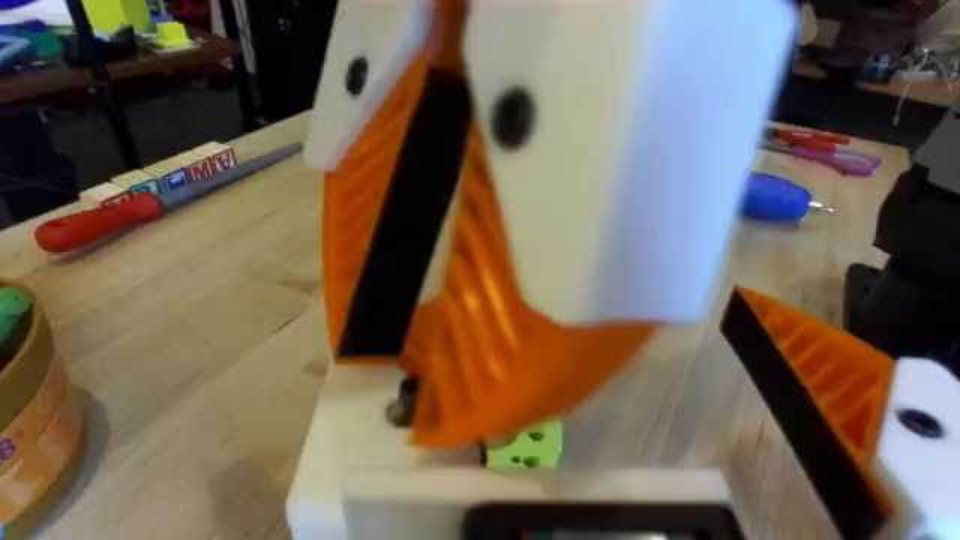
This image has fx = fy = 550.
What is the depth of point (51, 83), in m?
1.188
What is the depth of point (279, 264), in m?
0.490
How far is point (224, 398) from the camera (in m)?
0.365
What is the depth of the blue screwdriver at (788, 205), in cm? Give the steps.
True span ~ 4.0 cm
Opposite edges: (785, 220), (793, 182)
Apparent span = sqrt((793 - 785)**2 + (220 - 182)**2) = 39 px
Depth = focal length * true span / apparent span = 550 * 4.0 / 39 = 56.4 cm
